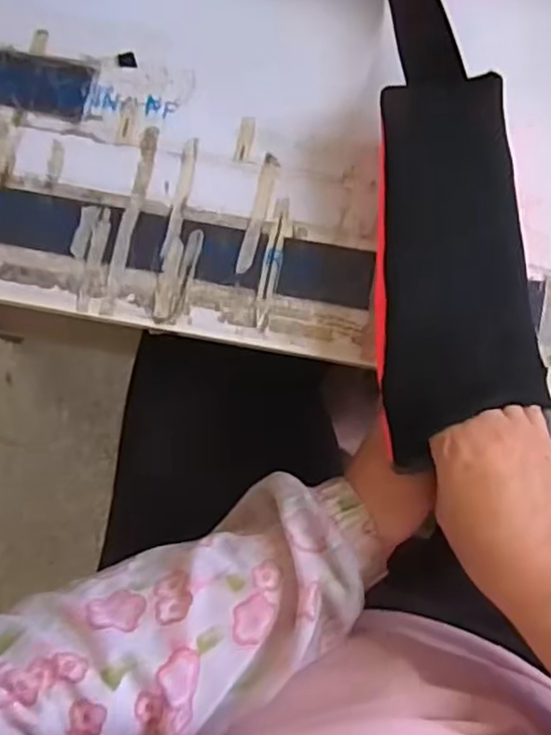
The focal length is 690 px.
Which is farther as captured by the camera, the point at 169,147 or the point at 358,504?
the point at 169,147

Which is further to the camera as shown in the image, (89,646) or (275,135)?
(275,135)

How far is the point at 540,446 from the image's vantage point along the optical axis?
1.178ft

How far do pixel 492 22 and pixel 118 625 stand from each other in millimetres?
433

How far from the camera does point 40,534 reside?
124.0 cm

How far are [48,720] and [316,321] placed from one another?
0.822 feet

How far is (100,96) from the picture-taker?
1.562 feet

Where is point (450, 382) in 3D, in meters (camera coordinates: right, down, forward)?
(0.099, 0.008, 0.377)

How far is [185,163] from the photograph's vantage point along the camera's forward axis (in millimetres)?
463

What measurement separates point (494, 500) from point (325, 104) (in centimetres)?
28.2

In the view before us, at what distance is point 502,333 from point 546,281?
6.2 cm

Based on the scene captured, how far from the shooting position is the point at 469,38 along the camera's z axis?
445 millimetres

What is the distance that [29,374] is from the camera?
4.018 feet

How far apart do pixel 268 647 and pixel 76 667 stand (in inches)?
3.74

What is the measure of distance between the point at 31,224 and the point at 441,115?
27.4 centimetres

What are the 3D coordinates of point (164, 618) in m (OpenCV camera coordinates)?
(-0.052, 0.120, 0.345)

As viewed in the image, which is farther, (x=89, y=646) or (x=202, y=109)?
(x=202, y=109)

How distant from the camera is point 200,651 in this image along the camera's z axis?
0.346 metres

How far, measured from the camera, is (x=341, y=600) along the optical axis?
0.366 meters

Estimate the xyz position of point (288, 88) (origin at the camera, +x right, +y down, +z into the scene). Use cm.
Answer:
(1.0, -19.0, 45.9)

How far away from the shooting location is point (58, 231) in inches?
18.35

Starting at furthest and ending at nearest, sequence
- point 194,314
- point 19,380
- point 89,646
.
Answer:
point 19,380
point 194,314
point 89,646

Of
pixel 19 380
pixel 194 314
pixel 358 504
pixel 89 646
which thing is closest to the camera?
pixel 89 646
